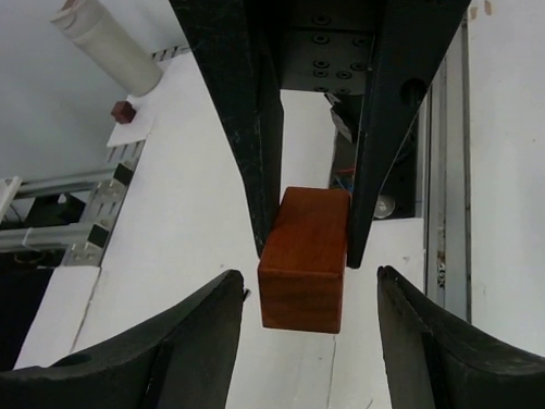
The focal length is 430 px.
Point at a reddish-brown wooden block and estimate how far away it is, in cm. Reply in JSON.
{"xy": [302, 262], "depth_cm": 15.7}
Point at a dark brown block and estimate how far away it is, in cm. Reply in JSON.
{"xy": [123, 111], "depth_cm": 76.6}
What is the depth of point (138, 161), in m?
0.728
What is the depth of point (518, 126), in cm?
47.8
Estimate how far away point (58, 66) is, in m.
0.968
